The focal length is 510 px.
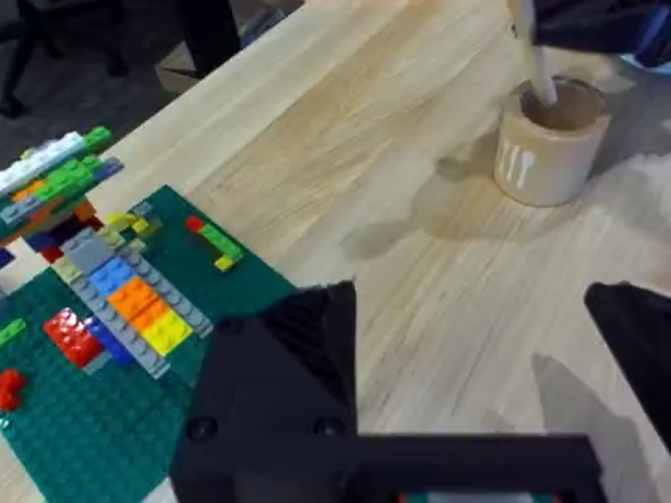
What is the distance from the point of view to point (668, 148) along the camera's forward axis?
34.0 cm

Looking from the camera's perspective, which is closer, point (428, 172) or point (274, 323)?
point (274, 323)

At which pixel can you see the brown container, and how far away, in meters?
[550, 143], 0.281 meters

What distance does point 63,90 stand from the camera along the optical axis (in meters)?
1.934

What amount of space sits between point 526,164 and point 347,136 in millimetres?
135

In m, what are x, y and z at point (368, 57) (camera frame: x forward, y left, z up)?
(0.432, -0.028, 0.164)

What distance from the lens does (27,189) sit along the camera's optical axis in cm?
23.2

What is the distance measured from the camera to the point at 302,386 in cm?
12.8

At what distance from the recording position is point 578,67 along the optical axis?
39.8 cm

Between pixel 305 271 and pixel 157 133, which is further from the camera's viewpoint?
pixel 157 133

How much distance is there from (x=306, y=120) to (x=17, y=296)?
227mm

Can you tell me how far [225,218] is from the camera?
1.127 feet

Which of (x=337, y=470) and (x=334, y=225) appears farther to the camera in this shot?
(x=334, y=225)

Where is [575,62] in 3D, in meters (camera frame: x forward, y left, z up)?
(0.402, -0.192, 0.152)

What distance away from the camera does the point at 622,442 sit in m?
0.237

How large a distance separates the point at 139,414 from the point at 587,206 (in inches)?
11.44

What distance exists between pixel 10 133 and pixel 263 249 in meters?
1.883

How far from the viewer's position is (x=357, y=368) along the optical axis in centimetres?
27.3
